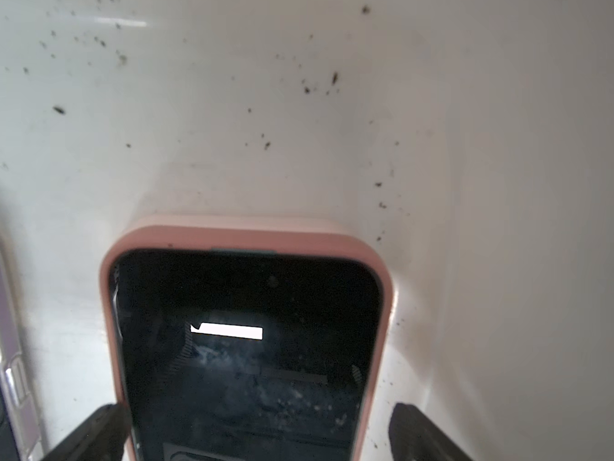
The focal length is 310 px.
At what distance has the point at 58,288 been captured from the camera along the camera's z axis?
0.09 m

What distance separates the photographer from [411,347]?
0.11 m

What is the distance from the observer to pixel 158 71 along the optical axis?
7.5 centimetres

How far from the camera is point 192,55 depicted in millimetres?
75

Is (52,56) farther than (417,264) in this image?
No

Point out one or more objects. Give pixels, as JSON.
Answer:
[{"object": "pink-cased phone", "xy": [248, 351]}]

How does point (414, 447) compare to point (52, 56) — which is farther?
point (414, 447)

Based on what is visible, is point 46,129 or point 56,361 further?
point 56,361

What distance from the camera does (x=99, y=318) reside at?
0.09 m

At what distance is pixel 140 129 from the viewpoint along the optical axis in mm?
78

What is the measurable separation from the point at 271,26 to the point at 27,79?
63 millimetres

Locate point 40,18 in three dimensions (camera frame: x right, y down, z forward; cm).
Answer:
(-6.3, -4.7, 6.6)

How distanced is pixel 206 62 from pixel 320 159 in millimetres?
38

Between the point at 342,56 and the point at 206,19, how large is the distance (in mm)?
35

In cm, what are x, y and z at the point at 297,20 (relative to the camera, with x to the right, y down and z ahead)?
(-0.3, -4.8, 7.8)

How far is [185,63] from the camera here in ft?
0.25

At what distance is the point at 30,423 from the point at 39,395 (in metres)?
0.01

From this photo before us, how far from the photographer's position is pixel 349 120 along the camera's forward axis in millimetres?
87
